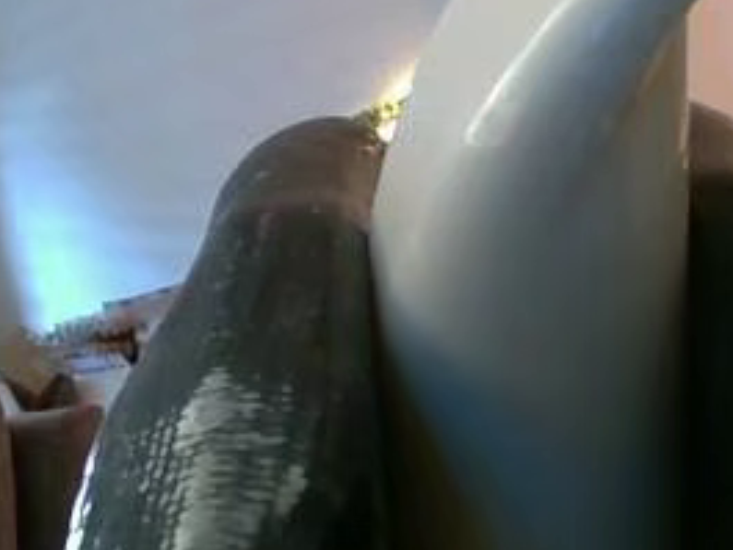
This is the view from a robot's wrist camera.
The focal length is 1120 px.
From where this photo was taken, how far away is pixel (637,316)?
64 mm
Are the camera and pixel (549,377) separated by more than 110 mm?
no
Camera distance of pixel (670,415)?
67 mm
Need depth of pixel (701,297) from the camera.
67 mm
